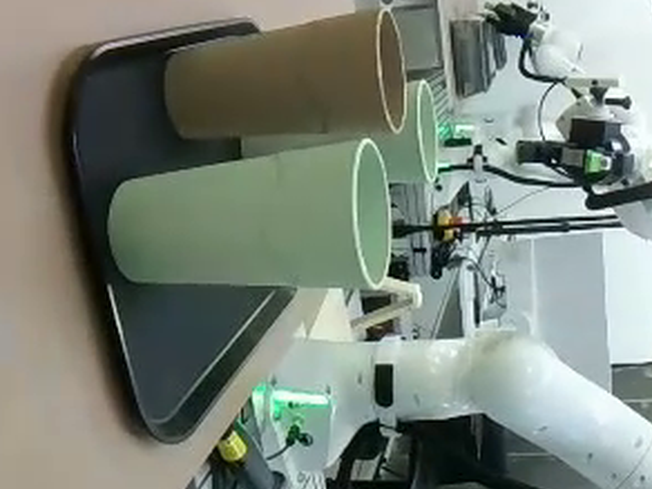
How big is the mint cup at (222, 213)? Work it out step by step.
Physical size ≈ 16.6 cm
Edge pixels: (110, 213), (389, 213)
Apparent size = 389 − 110 = 279 px
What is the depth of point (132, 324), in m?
0.498
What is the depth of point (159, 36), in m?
0.508
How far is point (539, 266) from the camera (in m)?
2.743
